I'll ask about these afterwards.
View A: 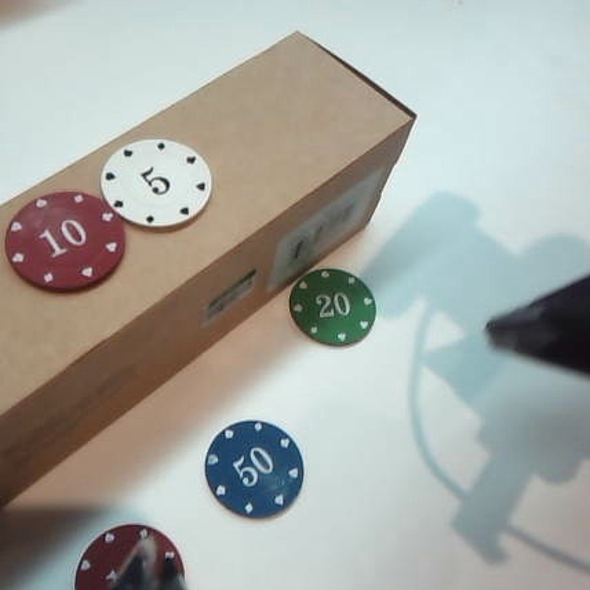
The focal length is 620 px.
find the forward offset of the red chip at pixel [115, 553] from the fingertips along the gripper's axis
0.094m

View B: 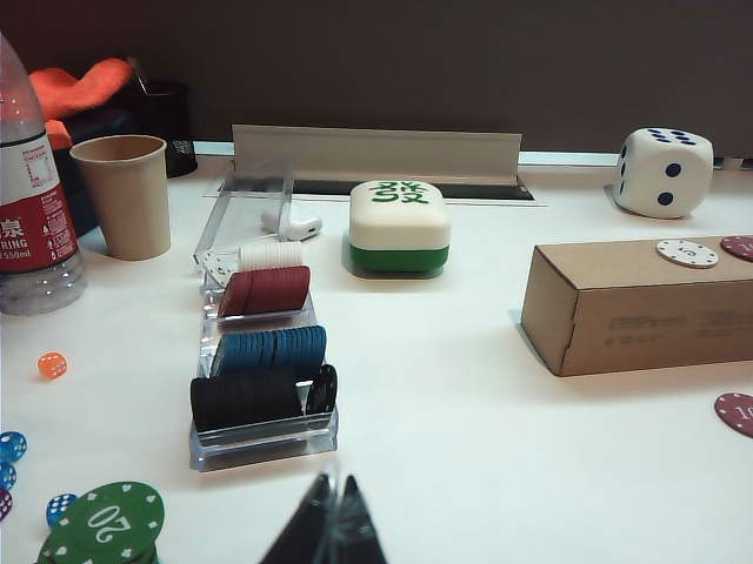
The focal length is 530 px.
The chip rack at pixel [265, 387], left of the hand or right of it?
Left

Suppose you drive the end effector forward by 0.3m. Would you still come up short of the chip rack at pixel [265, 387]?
No

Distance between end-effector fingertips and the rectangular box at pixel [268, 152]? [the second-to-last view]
0.173m

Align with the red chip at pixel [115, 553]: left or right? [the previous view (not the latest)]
Left

